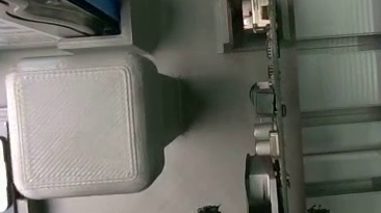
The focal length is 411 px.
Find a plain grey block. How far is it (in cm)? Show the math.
Location: (79, 124)
Edges: (90, 53), (99, 194)
Size in the image = √((99 − 90)² + (194 − 53)²) = 141 px
Real size ≈ 2.8 cm
Depth = focal length × real size ÷ size in the image = 411 × 2.8 ÷ 141 = 8.2 cm
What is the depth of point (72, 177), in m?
0.079
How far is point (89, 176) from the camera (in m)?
0.079
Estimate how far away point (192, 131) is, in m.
0.221
